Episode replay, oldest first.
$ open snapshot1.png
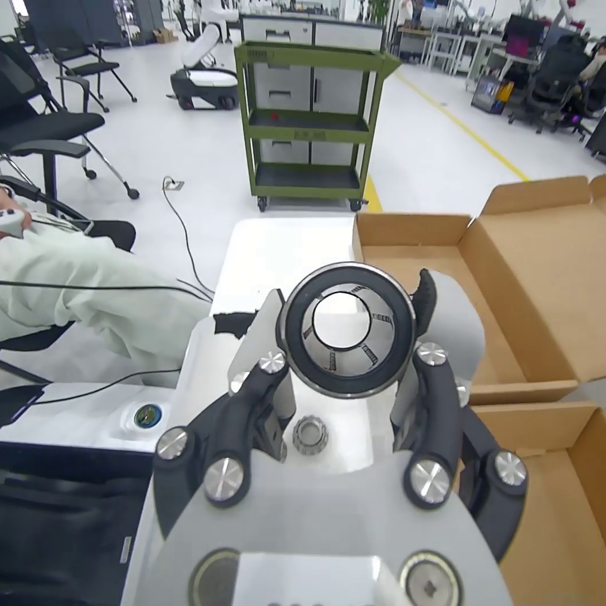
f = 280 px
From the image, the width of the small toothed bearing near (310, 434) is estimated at 3.8 cm.
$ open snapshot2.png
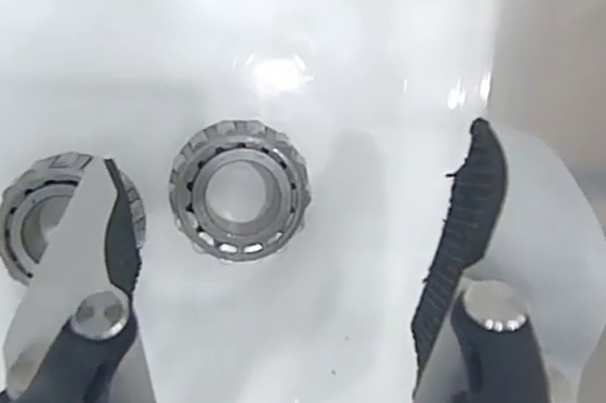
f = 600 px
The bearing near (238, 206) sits 16.1 cm from the camera.
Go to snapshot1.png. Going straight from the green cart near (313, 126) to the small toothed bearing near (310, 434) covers 151.0 cm.
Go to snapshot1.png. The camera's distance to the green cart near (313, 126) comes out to 140.7 cm.
